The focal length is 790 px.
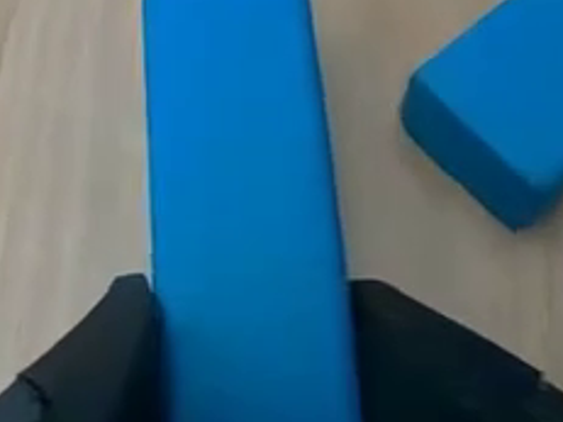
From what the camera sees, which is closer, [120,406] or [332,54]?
[120,406]

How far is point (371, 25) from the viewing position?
121mm

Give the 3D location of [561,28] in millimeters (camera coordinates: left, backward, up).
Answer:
(-35, -105, 23)

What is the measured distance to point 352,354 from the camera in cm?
9.7

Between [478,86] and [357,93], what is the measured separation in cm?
1.9

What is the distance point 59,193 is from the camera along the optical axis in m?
0.112

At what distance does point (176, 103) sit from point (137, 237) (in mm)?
20

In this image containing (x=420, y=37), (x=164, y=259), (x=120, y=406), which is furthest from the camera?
(x=420, y=37)

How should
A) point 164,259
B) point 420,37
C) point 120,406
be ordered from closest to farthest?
point 120,406 < point 164,259 < point 420,37

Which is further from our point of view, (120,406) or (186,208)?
(186,208)

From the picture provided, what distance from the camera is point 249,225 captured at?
10.2 cm

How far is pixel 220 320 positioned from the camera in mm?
97

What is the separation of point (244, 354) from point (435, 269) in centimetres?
2.9

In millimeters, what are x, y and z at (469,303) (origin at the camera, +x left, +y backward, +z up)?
(-24, -107, -12)

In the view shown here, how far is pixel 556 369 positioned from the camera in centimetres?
10.5

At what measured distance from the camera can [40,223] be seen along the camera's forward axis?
11.0 centimetres

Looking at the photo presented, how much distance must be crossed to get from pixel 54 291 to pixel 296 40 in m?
0.048

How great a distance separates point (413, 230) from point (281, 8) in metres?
0.036

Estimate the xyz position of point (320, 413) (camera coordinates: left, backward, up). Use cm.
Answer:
(-0.4, -9.4, -2.3)

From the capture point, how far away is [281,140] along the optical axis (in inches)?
4.19

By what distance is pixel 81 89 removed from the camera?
11.8 cm

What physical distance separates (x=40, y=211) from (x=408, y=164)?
0.053 m

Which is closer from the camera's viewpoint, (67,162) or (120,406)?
(120,406)
